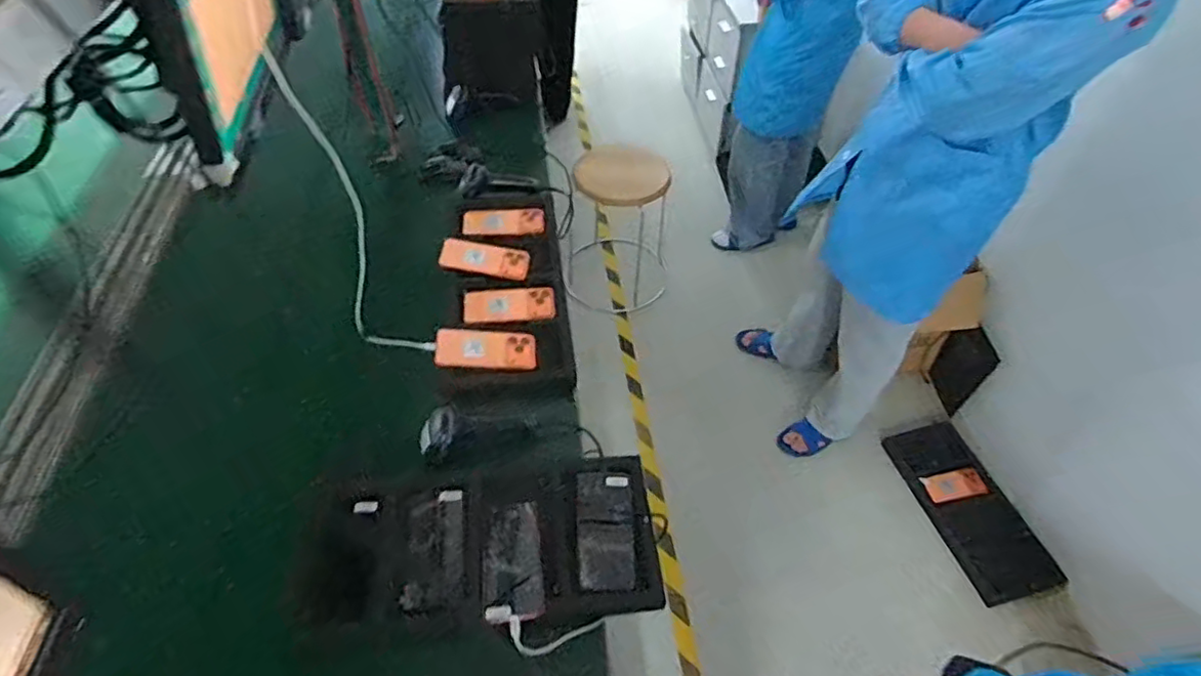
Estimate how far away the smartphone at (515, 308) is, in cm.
118.5
